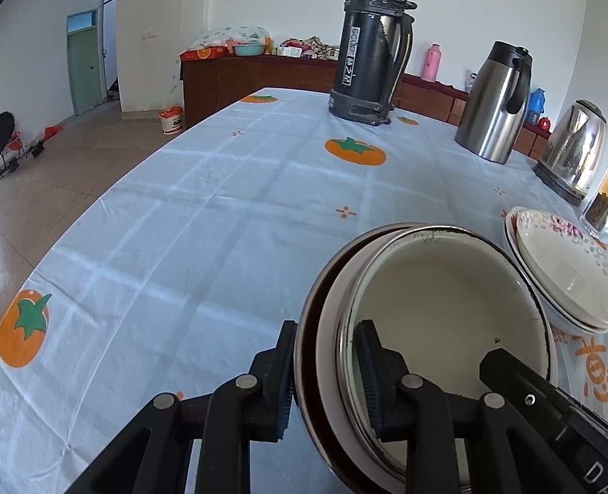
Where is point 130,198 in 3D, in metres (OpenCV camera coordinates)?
(-0.196, -0.055, 0.264)

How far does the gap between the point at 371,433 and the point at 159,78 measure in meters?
3.671

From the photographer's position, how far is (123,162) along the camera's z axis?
6.699 feet

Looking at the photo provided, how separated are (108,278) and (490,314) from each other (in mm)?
266

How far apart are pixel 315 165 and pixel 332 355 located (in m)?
0.285

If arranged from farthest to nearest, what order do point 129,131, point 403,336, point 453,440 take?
point 129,131
point 403,336
point 453,440

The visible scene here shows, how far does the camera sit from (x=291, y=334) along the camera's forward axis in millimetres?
97

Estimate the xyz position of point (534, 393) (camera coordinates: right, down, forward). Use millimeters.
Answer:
(87, 56, 66)

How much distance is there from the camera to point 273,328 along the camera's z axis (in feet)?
0.555

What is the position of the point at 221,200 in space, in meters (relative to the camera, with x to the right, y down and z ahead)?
(-0.083, -0.047, 0.265)

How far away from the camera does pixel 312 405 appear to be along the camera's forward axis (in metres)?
0.073

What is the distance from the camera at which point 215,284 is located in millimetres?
191

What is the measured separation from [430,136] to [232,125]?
379 millimetres

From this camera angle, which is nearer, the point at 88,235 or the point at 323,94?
the point at 88,235

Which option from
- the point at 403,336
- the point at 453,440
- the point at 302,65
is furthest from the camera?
the point at 302,65

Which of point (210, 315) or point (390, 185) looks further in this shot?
point (390, 185)

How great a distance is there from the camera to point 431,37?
166.6cm

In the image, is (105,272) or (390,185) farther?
(390,185)

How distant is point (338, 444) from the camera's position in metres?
0.065

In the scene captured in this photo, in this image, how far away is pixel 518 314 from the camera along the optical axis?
0.334 ft

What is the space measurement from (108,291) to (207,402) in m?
0.162

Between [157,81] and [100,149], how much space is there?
105.7 centimetres

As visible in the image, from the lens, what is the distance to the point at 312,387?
76mm
